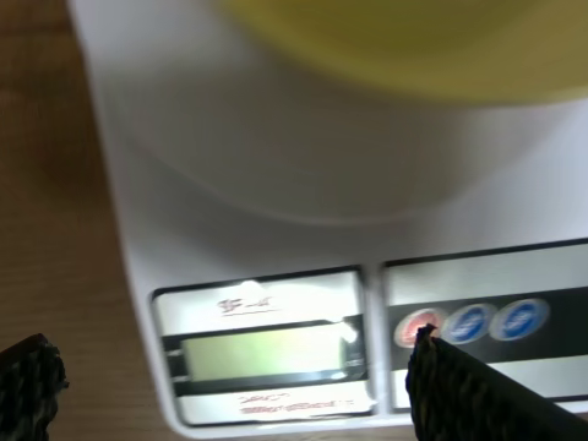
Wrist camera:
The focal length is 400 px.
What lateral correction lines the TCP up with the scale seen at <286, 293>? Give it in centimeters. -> right 1.6
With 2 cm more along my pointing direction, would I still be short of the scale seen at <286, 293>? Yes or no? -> Yes
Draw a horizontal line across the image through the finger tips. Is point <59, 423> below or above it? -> Below
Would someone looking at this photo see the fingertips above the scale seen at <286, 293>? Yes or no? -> No
